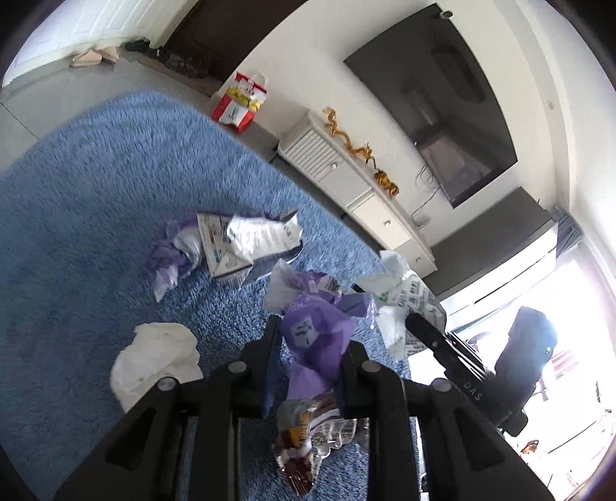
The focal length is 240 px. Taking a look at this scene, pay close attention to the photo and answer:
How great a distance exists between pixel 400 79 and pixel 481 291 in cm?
199.8

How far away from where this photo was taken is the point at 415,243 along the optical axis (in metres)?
1.882

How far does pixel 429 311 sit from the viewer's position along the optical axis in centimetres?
19.1

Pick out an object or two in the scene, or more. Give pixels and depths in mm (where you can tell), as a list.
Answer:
- brown snack packet (304,436)
- flattened silver carton (246,239): 198 mm
- white tissue wad (154,358): 98 mm
- purple wrapper (316,332): 98 mm

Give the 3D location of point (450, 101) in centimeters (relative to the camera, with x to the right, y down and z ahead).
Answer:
(104.8, -113.4, 116.8)

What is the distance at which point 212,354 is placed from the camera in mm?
153

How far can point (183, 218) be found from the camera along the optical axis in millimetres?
195

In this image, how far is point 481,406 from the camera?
0.122m

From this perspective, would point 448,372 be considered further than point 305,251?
No

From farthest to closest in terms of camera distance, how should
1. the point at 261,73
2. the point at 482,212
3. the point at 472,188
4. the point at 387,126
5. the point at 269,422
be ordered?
1. the point at 482,212
2. the point at 472,188
3. the point at 387,126
4. the point at 261,73
5. the point at 269,422

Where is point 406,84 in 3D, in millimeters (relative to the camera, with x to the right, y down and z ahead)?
(684, -1163, 1150)

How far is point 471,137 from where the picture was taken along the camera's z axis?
4.392 feet

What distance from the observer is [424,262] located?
2040 mm

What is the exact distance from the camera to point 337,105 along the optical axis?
4.396 ft

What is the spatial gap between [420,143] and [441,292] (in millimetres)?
1353

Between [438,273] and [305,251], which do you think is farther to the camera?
[438,273]

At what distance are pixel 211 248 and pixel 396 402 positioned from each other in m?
0.165

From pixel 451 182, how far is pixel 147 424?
2198 mm
